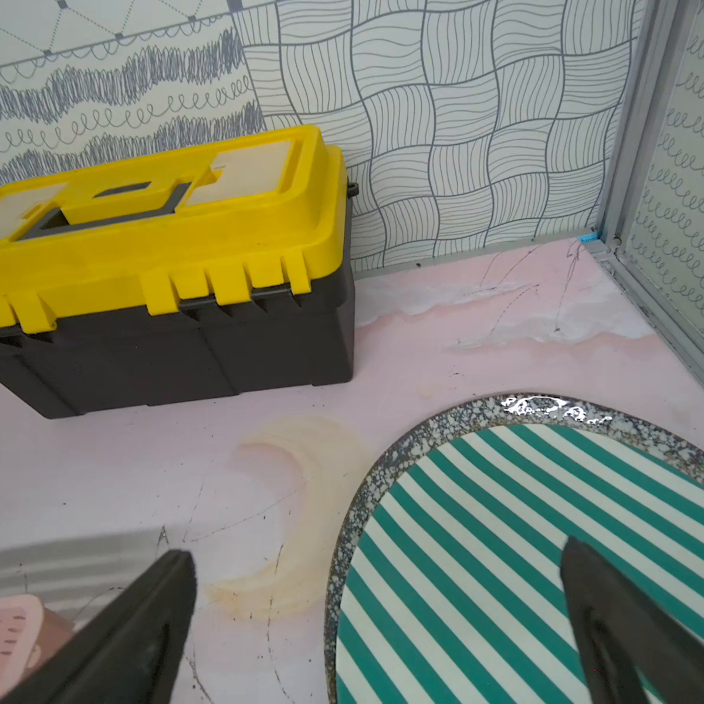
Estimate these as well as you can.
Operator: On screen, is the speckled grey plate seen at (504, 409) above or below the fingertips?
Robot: above
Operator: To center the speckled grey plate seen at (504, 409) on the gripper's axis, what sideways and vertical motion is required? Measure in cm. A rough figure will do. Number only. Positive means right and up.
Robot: (10, -10)
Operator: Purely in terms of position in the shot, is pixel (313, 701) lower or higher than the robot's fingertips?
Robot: lower
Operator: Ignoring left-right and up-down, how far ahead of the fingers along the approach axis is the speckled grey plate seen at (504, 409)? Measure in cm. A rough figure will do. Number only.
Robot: 20
